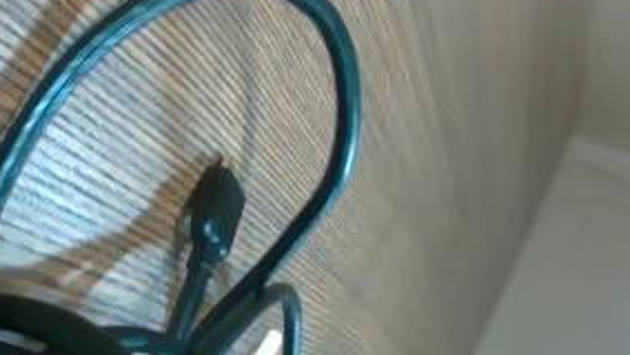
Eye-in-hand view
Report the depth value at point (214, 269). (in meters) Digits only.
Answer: 0.200
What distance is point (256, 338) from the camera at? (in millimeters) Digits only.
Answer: 265
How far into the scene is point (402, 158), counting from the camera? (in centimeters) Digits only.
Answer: 34.5
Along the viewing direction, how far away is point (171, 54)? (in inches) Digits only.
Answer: 6.3
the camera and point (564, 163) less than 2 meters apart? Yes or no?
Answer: yes
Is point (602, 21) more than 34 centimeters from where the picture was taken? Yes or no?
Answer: yes
